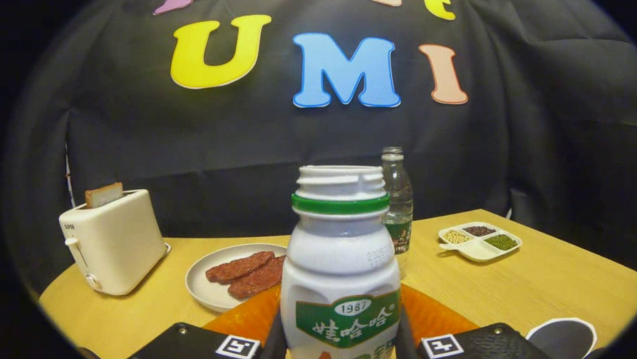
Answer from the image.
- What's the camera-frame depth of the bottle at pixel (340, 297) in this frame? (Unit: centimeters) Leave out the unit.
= 7.8
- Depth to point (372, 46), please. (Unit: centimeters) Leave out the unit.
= 61.9
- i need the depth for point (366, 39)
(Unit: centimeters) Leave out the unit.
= 61.4
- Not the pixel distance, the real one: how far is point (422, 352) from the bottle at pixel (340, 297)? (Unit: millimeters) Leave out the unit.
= 41
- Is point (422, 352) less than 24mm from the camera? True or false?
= false
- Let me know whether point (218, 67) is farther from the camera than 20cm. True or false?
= true
